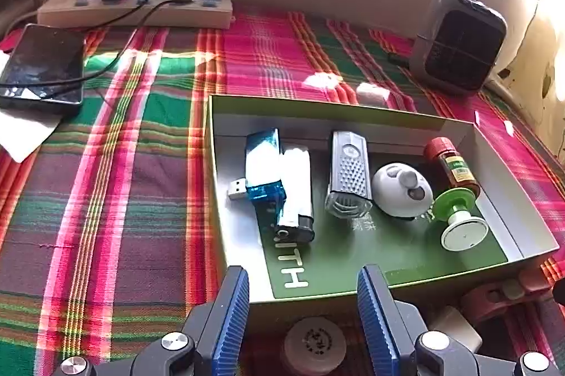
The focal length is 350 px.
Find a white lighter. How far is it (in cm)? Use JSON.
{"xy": [296, 193], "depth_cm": 21.1}
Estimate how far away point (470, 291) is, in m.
0.19
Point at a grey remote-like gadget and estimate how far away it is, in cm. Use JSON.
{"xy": [348, 177], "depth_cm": 21.5}
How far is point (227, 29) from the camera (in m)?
0.40
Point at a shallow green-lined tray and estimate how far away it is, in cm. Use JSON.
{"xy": [498, 208], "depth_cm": 27.2}
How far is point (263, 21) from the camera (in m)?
0.45
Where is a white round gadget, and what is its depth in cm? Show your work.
Pixel: (400, 191)
Edges: (377, 170), (424, 213)
Size in pixels = sqrt((424 - 377)^2 + (213 - 170)^2) = 64 px
Real size ≈ 4.4 cm
Distance = focal length * real size / size in pixels = 350 * 4.4 / 64 = 24.1 cm
